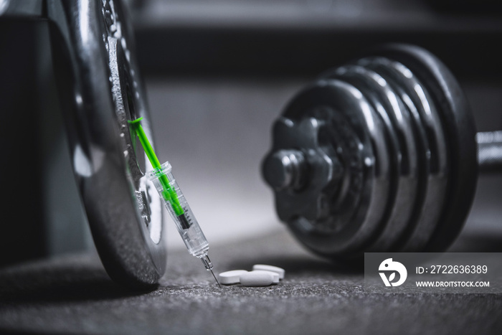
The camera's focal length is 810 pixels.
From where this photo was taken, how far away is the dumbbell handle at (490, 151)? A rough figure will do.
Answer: The image puts the dumbbell handle at (490, 151) at a depth of 53 cm.
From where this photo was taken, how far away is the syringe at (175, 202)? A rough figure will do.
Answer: The image puts the syringe at (175, 202) at a depth of 45 cm.
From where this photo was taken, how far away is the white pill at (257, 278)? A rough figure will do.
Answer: The image puts the white pill at (257, 278) at a depth of 46 cm.
